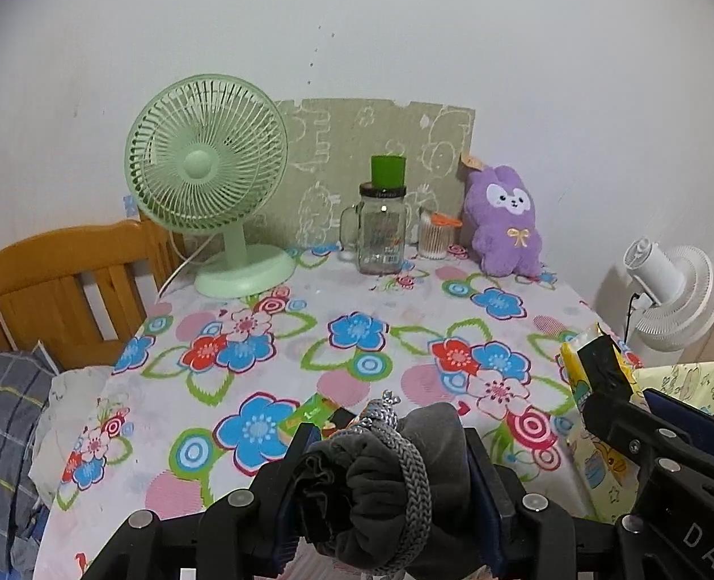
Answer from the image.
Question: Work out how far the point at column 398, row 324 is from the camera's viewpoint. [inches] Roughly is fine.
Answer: 17

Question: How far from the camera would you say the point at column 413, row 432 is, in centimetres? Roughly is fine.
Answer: 9

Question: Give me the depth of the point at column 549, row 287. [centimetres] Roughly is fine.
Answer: 55

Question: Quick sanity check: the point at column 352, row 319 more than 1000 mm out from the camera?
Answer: No.

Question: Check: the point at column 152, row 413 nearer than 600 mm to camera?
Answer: Yes.

